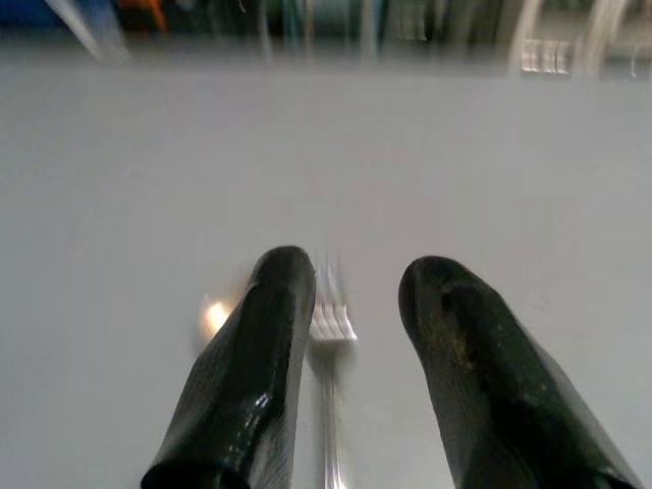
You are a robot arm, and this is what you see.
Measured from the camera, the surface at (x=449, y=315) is 75 mm away.
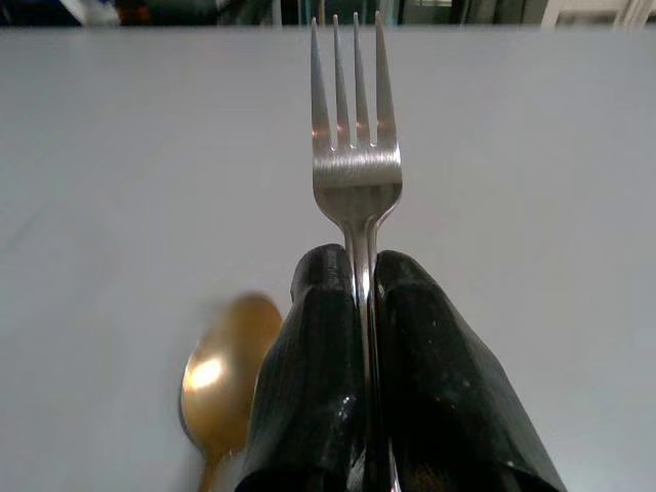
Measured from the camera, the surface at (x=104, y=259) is 210 mm away.
